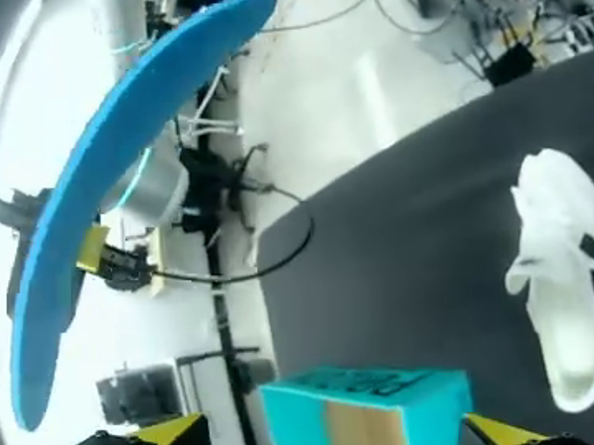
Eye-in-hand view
Point x=142, y=337 appears at a camera distance of 9 ft.
Judging by eye, point x=137, y=427 is 7 ft from the camera.
Point x=124, y=330 lies at a distance from point x=502, y=182 of about 10 ft.
Of point x=505, y=101 and point x=593, y=117, the one in front from the camera's view is point x=593, y=117.
From the viewpoint of this photo, point x=124, y=330 is 9 ft away.
